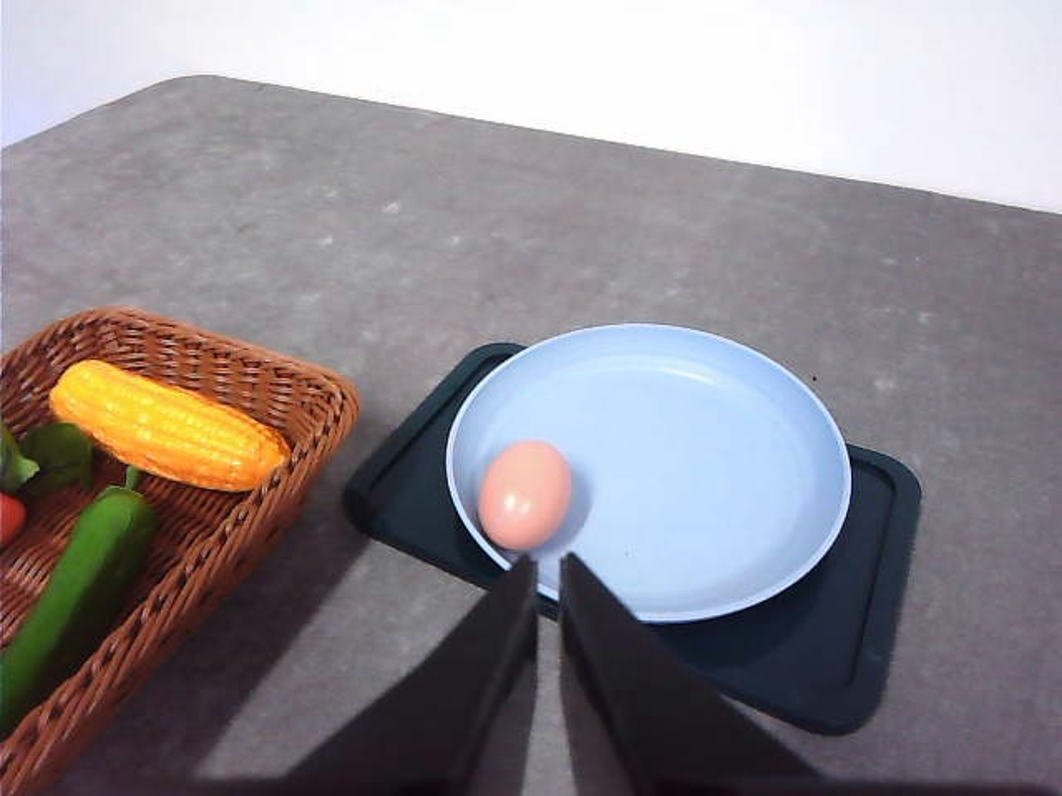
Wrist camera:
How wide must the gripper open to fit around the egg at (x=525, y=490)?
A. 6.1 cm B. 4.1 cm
B
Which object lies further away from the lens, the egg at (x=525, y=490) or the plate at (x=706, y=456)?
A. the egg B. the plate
B
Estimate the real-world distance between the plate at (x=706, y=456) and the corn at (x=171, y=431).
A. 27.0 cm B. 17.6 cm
A
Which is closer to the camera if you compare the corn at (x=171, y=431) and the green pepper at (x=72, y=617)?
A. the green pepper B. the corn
A
